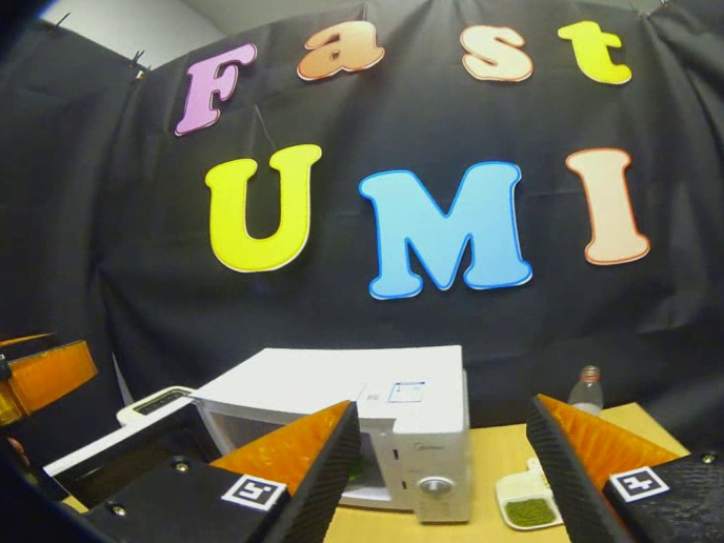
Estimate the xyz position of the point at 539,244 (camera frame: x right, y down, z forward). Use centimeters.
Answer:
(35.9, -6.2, 61.8)

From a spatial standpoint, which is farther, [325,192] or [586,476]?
[325,192]

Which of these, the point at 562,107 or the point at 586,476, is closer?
the point at 586,476

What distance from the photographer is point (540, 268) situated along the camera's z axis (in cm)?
61.7

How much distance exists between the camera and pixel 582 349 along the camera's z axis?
582 millimetres

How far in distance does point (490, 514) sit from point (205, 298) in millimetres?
771

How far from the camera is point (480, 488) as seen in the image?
0.416 meters

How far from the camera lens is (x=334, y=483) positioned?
9.8 centimetres

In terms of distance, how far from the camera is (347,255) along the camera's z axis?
712 millimetres

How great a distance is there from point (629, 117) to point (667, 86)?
0.705 feet

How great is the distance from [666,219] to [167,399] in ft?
3.471

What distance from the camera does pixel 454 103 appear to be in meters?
0.658

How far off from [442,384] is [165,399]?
1.405ft

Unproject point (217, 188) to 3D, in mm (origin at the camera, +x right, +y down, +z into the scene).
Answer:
(-371, -225, 769)

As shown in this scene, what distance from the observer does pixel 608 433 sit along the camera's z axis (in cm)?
8.4

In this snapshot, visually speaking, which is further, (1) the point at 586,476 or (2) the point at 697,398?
(2) the point at 697,398

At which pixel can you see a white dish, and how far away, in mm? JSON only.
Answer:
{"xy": [529, 499], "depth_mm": 349}

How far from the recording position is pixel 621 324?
557mm
